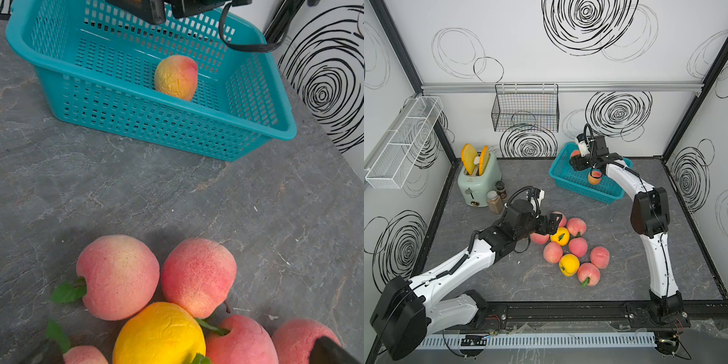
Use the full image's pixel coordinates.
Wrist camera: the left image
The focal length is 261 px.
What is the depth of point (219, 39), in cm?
48.2
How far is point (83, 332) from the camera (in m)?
0.249
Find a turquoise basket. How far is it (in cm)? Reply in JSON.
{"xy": [162, 125], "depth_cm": 34.2}
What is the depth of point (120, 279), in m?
0.218
